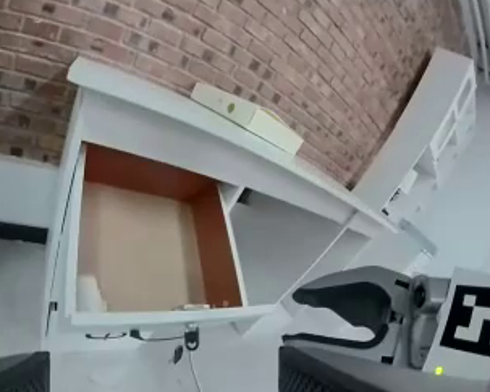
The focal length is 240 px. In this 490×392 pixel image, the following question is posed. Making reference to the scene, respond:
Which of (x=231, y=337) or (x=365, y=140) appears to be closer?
(x=231, y=337)

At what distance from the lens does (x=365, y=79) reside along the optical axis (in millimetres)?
1389

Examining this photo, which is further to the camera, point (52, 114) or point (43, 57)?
point (52, 114)

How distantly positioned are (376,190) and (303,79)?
3.070ft

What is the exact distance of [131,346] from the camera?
633 mm

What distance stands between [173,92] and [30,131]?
20.96 inches

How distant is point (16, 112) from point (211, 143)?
71.1 cm

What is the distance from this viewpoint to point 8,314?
1.534 feet

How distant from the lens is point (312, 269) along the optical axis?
3.614 feet

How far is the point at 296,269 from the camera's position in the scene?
94.7 cm

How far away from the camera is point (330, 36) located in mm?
1106

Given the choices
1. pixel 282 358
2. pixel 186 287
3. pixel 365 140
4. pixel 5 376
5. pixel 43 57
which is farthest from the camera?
pixel 365 140

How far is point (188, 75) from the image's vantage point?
2.815 ft

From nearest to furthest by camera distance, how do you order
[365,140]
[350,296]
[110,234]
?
[350,296], [110,234], [365,140]

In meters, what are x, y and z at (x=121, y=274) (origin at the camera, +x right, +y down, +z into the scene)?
(-0.205, 0.133, 0.367)

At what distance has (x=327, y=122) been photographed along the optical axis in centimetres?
139.4

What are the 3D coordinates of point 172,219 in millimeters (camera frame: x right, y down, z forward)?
(-155, 49, 513)

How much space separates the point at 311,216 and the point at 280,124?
0.40m

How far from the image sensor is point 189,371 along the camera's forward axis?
0.72 m

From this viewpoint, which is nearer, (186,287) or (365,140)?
(186,287)

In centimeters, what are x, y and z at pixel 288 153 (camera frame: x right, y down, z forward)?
(13.7, -13.4, 80.0)

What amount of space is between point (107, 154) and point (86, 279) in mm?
213

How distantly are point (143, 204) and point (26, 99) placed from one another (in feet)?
1.93
